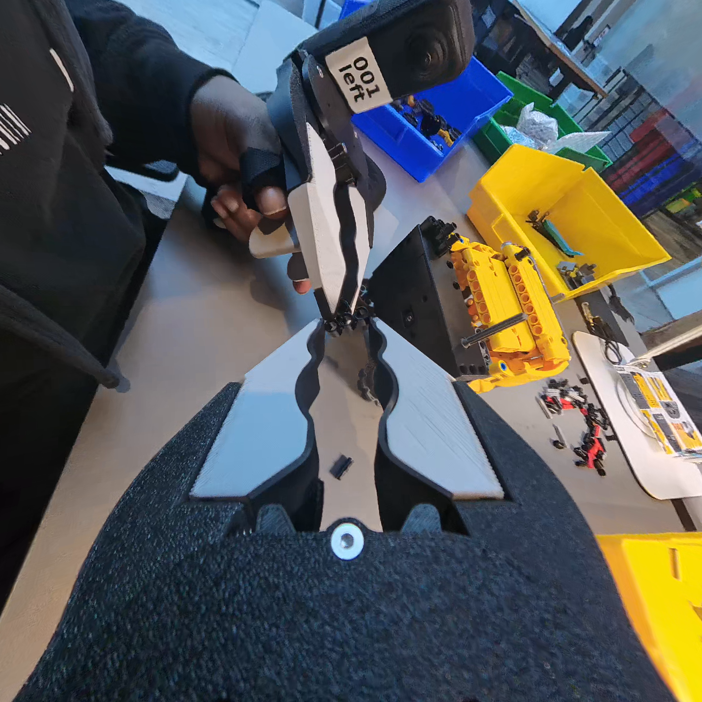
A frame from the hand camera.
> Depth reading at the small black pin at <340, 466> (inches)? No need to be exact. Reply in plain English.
The small black pin at <340, 466> lies at roughly 8 in from the camera.
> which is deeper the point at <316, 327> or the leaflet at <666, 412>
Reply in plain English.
Of the pair the point at <316, 327> and the leaflet at <666, 412>, the one farther out is the leaflet at <666, 412>.
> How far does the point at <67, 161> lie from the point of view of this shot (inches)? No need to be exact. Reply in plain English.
From the viewpoint of this photo, the point at <67, 161> is 6 in away.
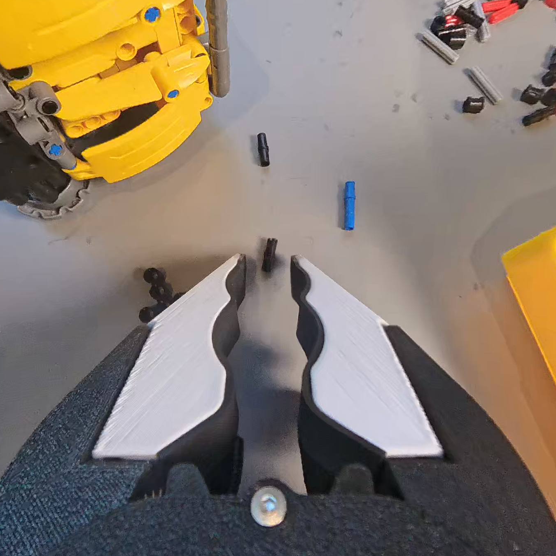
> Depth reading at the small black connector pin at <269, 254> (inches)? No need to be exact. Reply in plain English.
The small black connector pin at <269, 254> lies at roughly 6 in from the camera.
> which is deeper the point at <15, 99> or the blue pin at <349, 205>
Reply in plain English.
Of the pair the point at <15, 99> and the blue pin at <349, 205>, the one farther out is the blue pin at <349, 205>.
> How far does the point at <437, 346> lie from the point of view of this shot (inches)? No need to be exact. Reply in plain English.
From the viewpoint of this photo, the point at <437, 346> is 6 in away.
